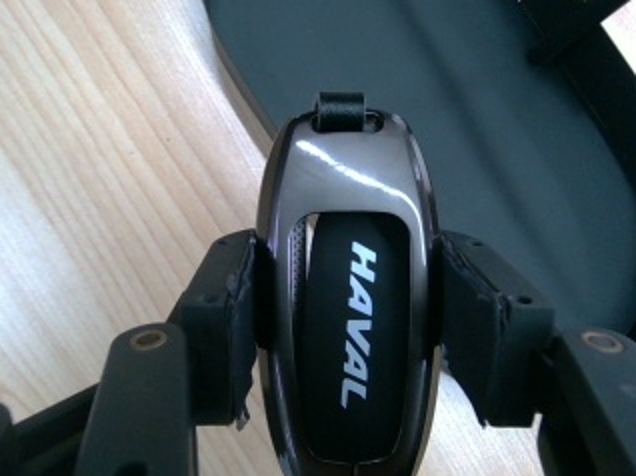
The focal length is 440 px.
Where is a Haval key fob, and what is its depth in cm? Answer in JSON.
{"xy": [347, 217], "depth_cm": 8.7}
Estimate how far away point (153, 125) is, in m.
0.208
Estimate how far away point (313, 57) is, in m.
0.217
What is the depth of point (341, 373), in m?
0.087
